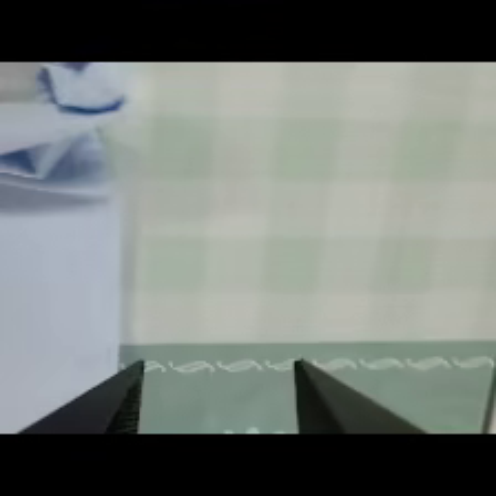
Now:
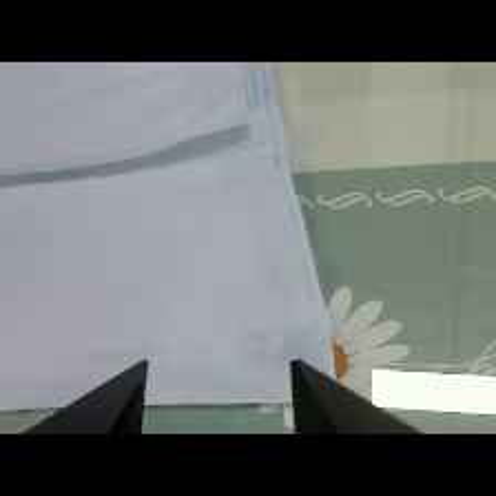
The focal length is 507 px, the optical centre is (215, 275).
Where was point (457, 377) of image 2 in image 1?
out of view
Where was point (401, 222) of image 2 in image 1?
[341, 379]
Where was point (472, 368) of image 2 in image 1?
out of view
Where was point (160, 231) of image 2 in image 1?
hidden
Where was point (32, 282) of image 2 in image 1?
out of view
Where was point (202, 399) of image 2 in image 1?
out of view
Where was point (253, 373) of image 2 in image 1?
out of view
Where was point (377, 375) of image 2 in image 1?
out of view
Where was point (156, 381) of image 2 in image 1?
out of view
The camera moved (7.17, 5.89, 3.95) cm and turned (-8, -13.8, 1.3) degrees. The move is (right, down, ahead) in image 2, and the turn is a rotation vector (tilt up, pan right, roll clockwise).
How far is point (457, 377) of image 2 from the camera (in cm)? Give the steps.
In image 1: out of view, so can't triangulate
Estimated depth ≈ 36.4 cm
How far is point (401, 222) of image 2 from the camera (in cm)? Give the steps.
In image 1: (341, 379)
Lens distortion: small
With the camera's turn undone = (341, 379) rotated by (8, 13.8, -1.3) degrees = (480, 308)
Disparity in y = 308 − 222 = 86 px
Pixels from centre = 308 − 275 = 33 px
Depth = (focal length × move down − pixels from centre × move ahead) ÷ disparity = (507 × 5.89 − 33 × 3.95) ÷ 86 = (2986.23 − 130.35) ÷ 86 = 2855.88 ÷ 86 = 33.2 cm
